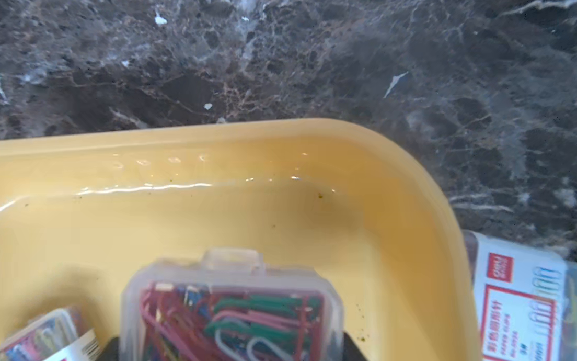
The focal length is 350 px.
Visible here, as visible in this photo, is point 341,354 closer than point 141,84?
Yes

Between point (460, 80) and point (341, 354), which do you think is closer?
point (341, 354)

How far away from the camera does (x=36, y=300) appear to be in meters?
0.17

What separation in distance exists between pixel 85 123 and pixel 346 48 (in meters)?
0.15

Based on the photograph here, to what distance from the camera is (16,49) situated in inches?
7.21

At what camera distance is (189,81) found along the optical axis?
0.625 feet

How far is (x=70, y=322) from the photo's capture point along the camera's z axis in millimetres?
155

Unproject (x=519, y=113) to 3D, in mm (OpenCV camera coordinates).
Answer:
(117, -33, 204)

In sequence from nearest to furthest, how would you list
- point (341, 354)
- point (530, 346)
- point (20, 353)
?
point (341, 354), point (20, 353), point (530, 346)

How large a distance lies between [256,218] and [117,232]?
75 millimetres

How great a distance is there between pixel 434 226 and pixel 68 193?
0.17 m

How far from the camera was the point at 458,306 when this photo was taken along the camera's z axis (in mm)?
131

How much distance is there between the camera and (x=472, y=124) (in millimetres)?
202

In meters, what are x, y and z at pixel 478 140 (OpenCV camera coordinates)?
(0.096, -0.020, 0.201)

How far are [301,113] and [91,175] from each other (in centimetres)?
11.5

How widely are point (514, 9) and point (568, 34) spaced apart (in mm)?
29

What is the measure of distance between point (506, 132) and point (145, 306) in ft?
0.65

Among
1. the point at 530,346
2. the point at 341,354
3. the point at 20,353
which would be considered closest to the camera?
the point at 341,354

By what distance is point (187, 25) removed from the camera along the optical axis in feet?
0.63

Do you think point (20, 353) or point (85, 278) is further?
point (85, 278)

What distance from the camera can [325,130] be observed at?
0.13 metres

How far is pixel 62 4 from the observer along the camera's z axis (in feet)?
0.61

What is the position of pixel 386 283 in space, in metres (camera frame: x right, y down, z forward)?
(0.046, 0.046, 0.186)
